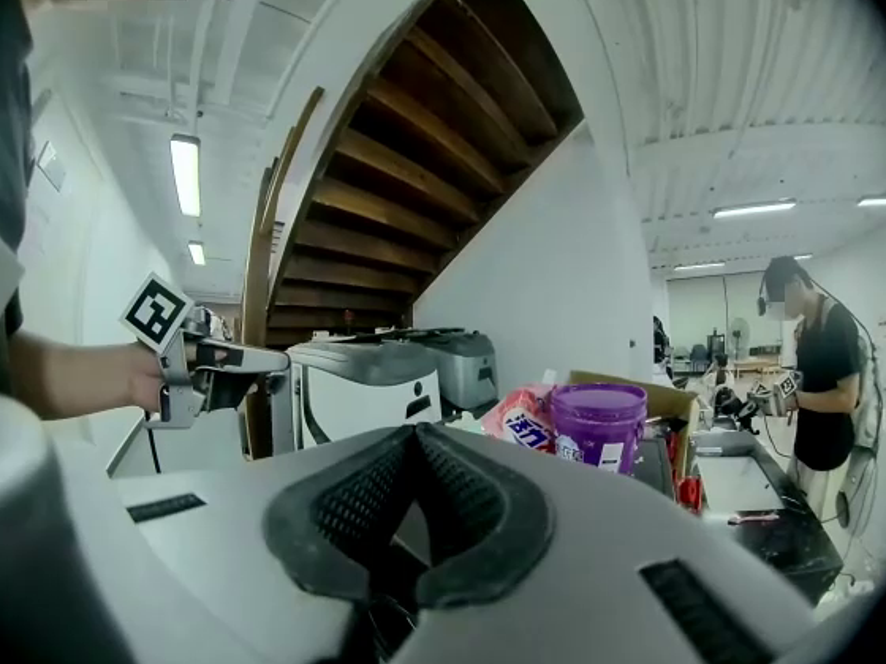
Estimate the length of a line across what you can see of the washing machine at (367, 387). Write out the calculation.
True size ≈ 52.2 cm
Endpoints: (295, 396), (436, 379)
Size in pixels = sqrt((436 - 295)^2 + (396 - 379)^2) = 142 px
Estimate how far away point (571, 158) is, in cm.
125.9
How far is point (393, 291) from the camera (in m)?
2.01
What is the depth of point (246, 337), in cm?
137.6
